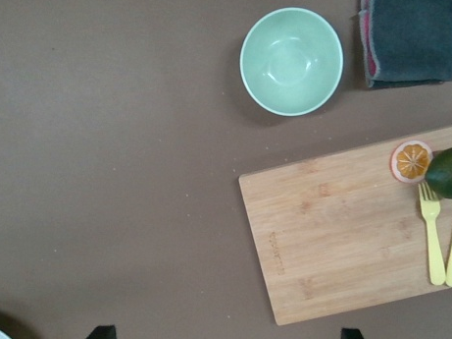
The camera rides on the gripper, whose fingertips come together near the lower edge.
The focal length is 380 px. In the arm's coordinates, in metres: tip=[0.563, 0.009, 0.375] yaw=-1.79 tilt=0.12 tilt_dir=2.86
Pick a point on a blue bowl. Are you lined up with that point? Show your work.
Blue bowl: at (290, 57)
Spot straight below the gripper: (248, 179)
Gap right in the image ≈ 0.055 m
Gap up in the image ≈ 0.157 m
Image right, in the arm's axes = (cos(yaw), sin(yaw)) = (cos(-1.79), sin(-1.79)) = (-0.217, -0.976)
Image up, in the arm's axes = (-sin(yaw), cos(yaw)) = (0.976, -0.217)
Move = gap right * image right + gap up * image up = 0.055 * (-0.217, -0.976) + 0.157 * (0.976, -0.217) = (0.141, -0.088) m
New position = tip + move = (0.563, 0.009) + (0.141, -0.088) = (0.704, -0.079) m
Distance to move = sqrt(0.141^2 + (-0.088)^2) = 0.166 m
Lined up (within 0.02 m)? 0.166 >= 0.02, so no
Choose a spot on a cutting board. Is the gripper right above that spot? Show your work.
Cutting board: at (338, 227)
Spot straight below the gripper: (248, 179)
Gap right in the image ≈ 0.127 m
Gap up in the image ≈ -0.071 m
Image right, in the arm's axes = (cos(yaw), sin(yaw)) = (cos(-1.79), sin(-1.79)) = (-0.217, -0.976)
Image up, in the arm's axes = (-sin(yaw), cos(yaw)) = (0.976, -0.217)
Move = gap right * image right + gap up * image up = 0.127 * (-0.217, -0.976) + (-0.071) * (0.976, -0.217) = (-0.097, -0.109) m
New position = tip + move = (0.563, 0.009) + (-0.097, -0.109) = (0.466, -0.100) m
Distance to move = sqrt((-0.097)^2 + (-0.109)^2) = 0.146 m
Lined up (within 0.02 m)? 0.146 >= 0.02, so no
